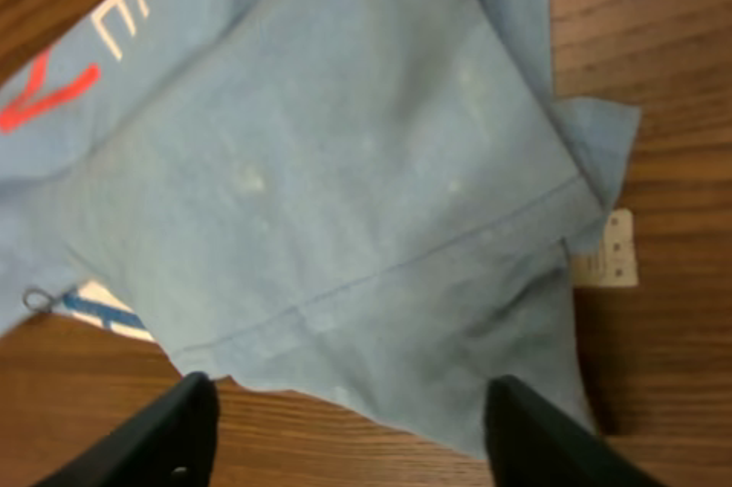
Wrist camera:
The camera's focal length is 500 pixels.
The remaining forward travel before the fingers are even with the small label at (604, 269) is 79 mm.
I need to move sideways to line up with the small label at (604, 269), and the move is 89 mm to the right.
